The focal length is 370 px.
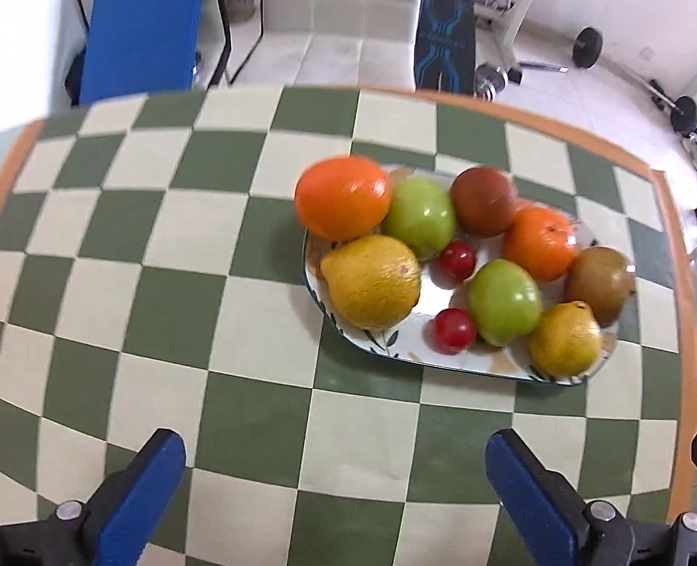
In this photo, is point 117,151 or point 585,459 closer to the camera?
point 585,459

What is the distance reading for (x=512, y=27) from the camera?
1425 mm

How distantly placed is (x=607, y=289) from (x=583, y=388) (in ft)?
0.321

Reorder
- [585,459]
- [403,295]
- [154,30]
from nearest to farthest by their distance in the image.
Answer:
1. [403,295]
2. [585,459]
3. [154,30]

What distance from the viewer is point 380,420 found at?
0.846 feet

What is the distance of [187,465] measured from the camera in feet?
0.771

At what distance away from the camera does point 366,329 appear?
0.804 ft

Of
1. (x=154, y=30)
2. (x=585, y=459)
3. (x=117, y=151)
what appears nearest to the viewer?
(x=585, y=459)

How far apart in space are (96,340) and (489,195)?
333mm

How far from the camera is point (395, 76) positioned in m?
0.793

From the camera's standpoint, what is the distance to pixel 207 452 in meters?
0.240

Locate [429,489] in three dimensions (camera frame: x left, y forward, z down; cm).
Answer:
(-6.3, 24.2, 15.2)

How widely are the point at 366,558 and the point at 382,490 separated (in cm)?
5.7

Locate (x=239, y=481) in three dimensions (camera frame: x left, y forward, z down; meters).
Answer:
(0.079, 0.235, 0.143)

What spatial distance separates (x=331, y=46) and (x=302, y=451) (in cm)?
93.6

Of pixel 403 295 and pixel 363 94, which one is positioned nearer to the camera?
pixel 403 295

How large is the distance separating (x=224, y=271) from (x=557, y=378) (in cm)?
27.5

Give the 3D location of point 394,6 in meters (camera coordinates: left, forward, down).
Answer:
(-0.122, 0.743, -0.702)

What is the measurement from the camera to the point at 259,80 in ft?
2.490

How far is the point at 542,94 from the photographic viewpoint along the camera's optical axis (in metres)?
1.457

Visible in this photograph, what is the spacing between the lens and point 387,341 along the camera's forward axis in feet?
0.848

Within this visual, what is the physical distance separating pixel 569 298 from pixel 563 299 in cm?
1.9

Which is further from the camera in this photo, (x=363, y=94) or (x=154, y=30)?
(x=154, y=30)
